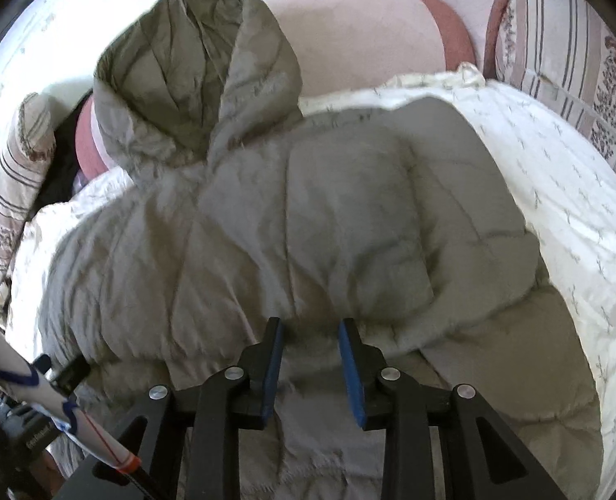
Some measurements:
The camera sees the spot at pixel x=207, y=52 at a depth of 23.1 centimeters.
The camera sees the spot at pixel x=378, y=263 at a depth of 11.6 centimeters.
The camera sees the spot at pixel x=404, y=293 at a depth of 11.4 centimeters.
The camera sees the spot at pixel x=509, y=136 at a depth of 21.5 centimeters.
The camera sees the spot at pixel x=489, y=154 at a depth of 14.5 centimeters.
